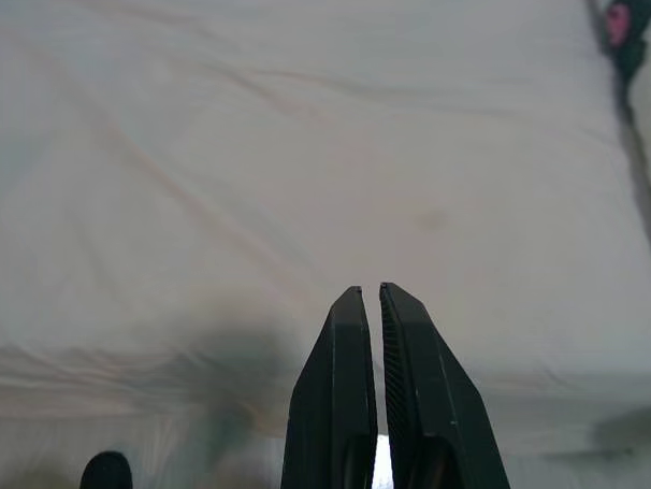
Query: Based on this photo, what's the distance between the spot at pixel x=146, y=167 and the spot at pixel x=421, y=131? In cm, please.
Result: 25.9 centimeters
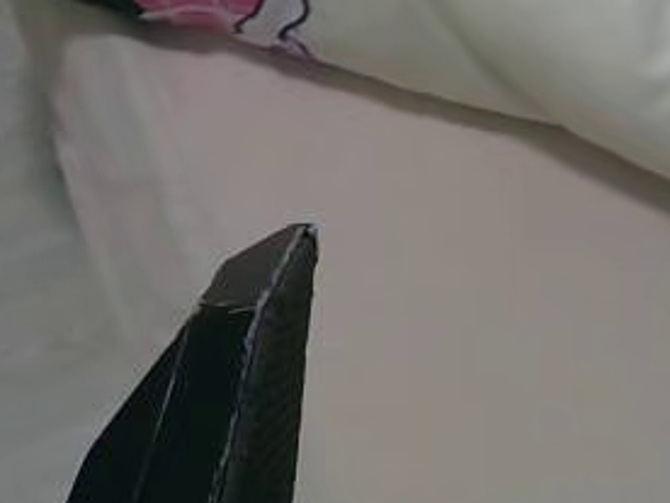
Query: Based on this photo, what's the distance between the spot at pixel x=610, y=309 and the spot at pixel x=581, y=399? In cm, please.
Result: 3.4 centimeters
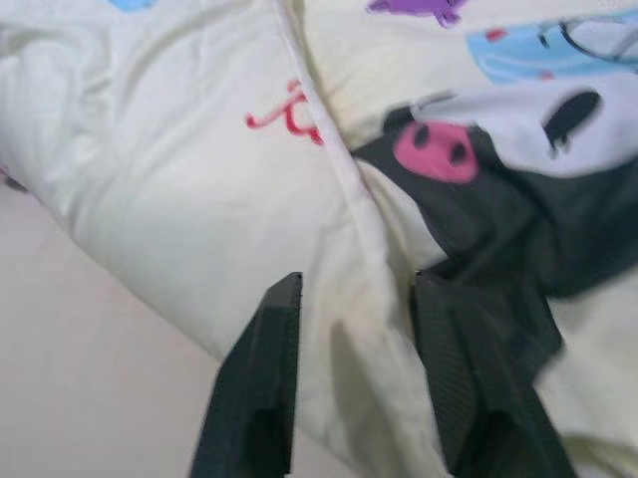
Query: Based on this photo, what's the distance between the spot at pixel x=179, y=78 and the spot at pixel x=271, y=108? In cm, please.
Result: 7.8 centimeters
